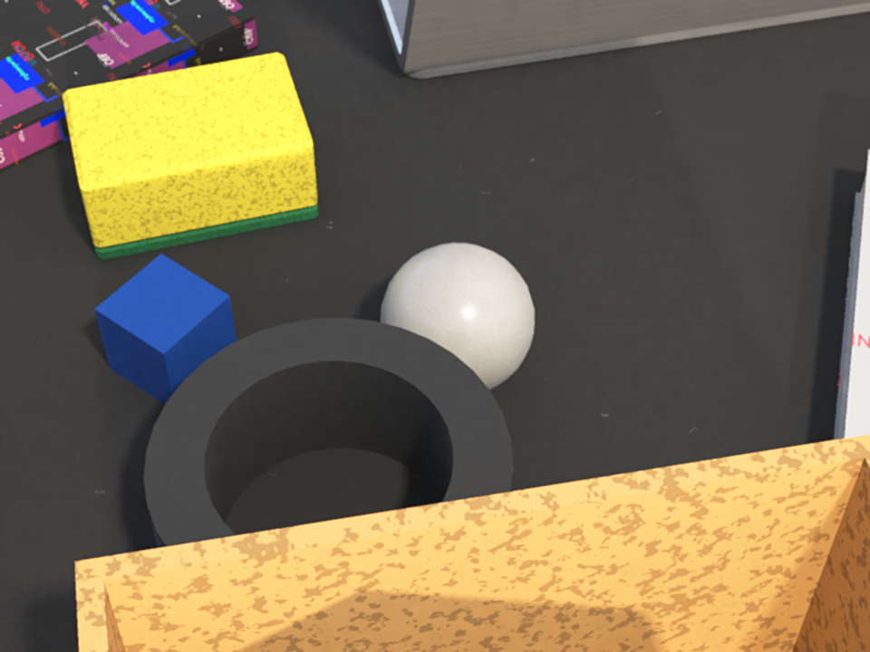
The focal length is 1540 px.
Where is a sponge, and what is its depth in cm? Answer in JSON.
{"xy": [191, 155], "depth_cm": 56.6}
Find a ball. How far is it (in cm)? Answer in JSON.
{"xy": [465, 307], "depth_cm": 50.6}
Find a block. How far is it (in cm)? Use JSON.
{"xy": [164, 326], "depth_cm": 52.3}
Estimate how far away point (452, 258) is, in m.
0.516
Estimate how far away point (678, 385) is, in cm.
54.8
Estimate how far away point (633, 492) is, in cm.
37.5
